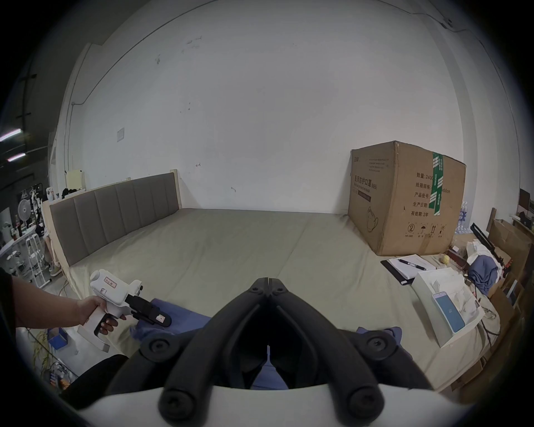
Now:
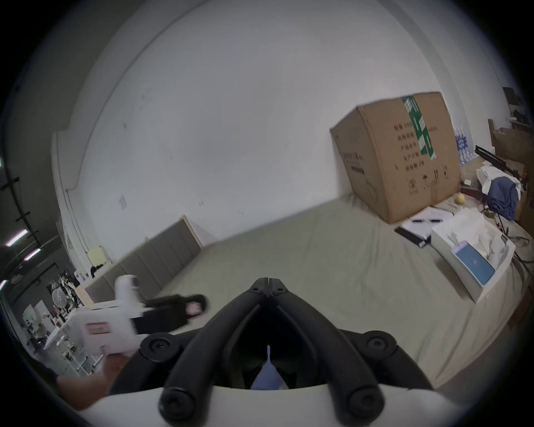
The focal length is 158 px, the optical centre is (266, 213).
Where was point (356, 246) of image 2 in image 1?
[342, 262]
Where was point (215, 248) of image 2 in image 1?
[194, 213]
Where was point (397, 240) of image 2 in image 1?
[381, 271]
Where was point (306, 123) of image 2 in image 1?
[333, 134]
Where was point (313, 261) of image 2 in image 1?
[297, 262]
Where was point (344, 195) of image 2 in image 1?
[339, 214]
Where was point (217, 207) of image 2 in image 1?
[213, 175]
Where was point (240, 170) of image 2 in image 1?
[251, 149]
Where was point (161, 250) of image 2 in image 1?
[140, 195]
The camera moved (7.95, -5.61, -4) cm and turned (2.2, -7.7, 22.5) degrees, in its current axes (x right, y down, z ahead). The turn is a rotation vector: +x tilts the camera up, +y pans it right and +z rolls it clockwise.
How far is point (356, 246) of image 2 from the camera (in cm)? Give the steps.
Match in image 1: (342, 262)
Lens distortion: too large to triangulate
Depth by eye ≈ 55.1 cm
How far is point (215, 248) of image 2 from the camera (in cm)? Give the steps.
Match in image 1: (194, 213)
Lens distortion: small
With the camera's turn undone = (194, 213) rotated by (-2.2, 7.7, -22.5) degrees = (224, 241)
Parallax in x = 224 − 215 = 9 px, too small to triangulate
Depth by eye ≈ 133.5 cm
